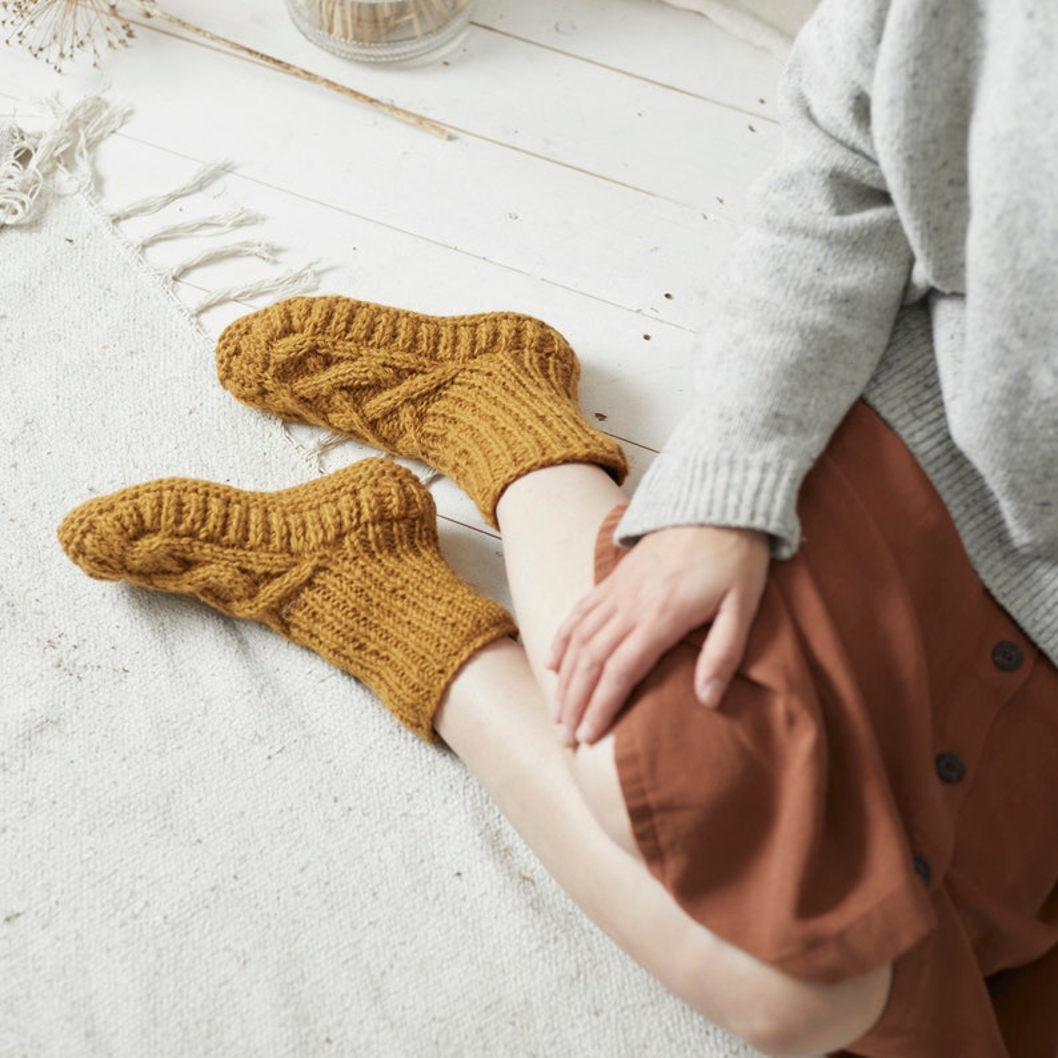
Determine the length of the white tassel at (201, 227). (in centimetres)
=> 9cm
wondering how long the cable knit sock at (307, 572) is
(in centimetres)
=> 27cm
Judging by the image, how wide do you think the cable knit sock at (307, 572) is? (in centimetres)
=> 10cm
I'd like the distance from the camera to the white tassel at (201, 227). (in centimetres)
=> 123cm
